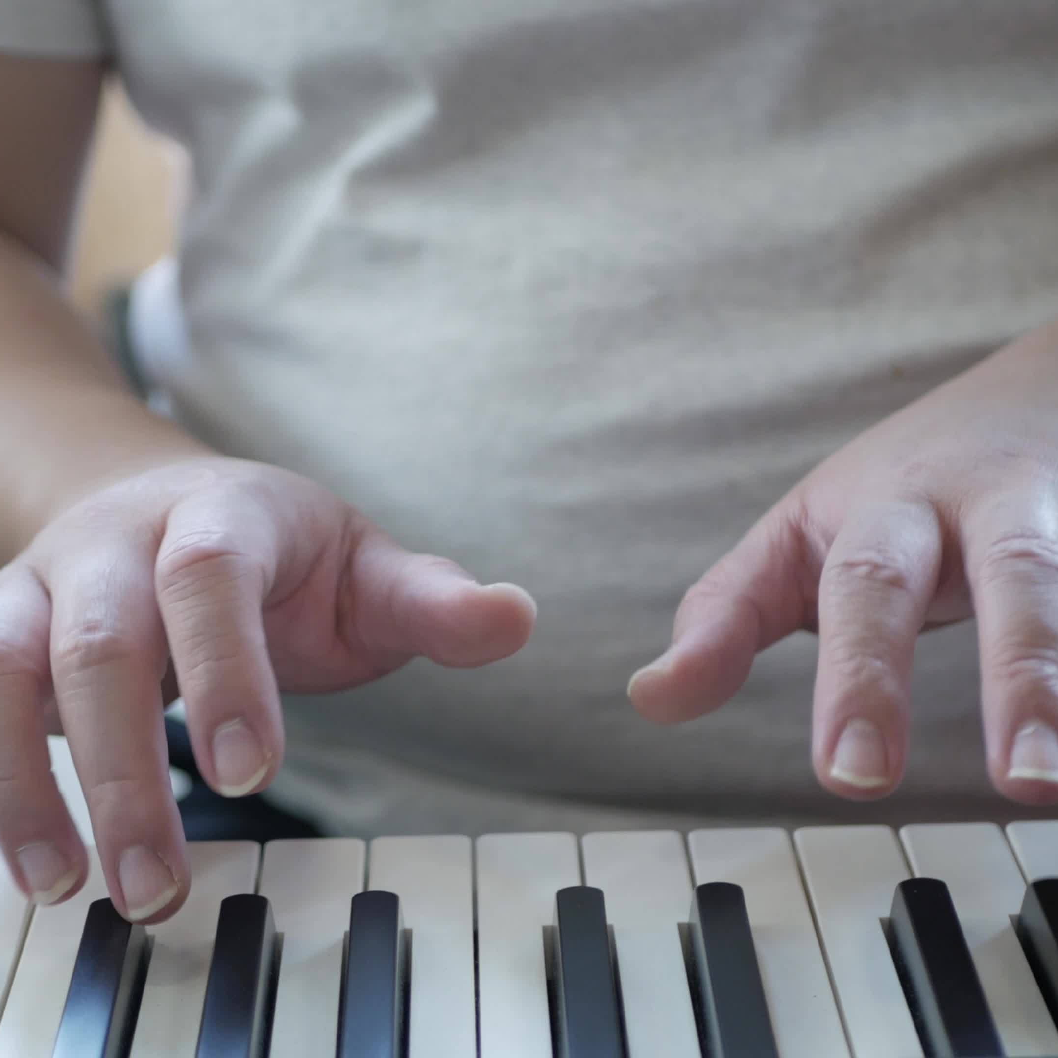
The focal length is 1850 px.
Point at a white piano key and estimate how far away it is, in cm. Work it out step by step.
Pixel: (987, 925)
Endpoints: (946, 823), (1042, 1053)
Apparent size = sqrt((1042 - 946)**2 + (1053 - 823)**2) = 249 px
True size ~ 5.2 cm
Depth = focal length * true size / apparent size = 1850 * 5.2 / 249 = 38.6 cm
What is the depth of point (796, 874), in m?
0.402
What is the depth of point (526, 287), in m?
0.542
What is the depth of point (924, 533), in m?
0.371
